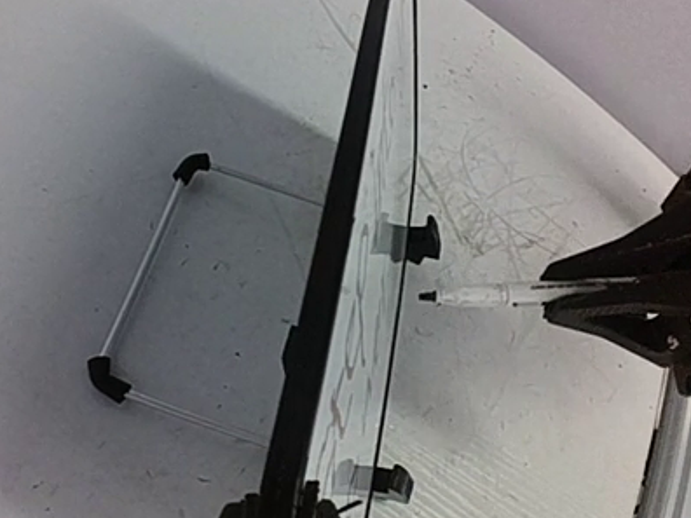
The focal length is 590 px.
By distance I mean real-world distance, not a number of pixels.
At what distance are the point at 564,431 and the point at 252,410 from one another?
0.708 feet

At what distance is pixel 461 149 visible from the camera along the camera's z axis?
48.4cm

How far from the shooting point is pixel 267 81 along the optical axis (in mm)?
435

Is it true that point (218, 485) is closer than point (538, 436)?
Yes

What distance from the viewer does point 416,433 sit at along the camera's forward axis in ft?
1.091

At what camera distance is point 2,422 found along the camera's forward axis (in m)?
0.242

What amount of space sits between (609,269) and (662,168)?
0.504 m

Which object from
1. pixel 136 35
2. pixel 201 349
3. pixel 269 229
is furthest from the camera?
pixel 136 35

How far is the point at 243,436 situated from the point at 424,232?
0.168m

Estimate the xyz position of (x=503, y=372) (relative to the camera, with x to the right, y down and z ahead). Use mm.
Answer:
(105, 75, 381)

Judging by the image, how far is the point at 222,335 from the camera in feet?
1.036

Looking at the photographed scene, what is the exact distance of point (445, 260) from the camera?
1.346 feet

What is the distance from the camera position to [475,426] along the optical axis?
0.352 m

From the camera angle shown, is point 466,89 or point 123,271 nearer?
point 123,271

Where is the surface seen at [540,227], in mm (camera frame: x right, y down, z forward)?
(161, -24, 475)

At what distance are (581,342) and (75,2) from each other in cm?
47.0

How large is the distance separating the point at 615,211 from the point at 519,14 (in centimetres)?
27.5

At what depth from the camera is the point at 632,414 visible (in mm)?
415

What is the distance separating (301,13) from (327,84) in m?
0.094

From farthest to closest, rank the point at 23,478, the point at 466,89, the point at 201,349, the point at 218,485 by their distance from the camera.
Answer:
the point at 466,89 → the point at 201,349 → the point at 218,485 → the point at 23,478

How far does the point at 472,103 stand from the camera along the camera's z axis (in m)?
0.527

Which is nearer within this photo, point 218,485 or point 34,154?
point 218,485

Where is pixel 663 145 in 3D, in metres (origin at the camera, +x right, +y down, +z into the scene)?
(0.399, -0.133, 0.662)
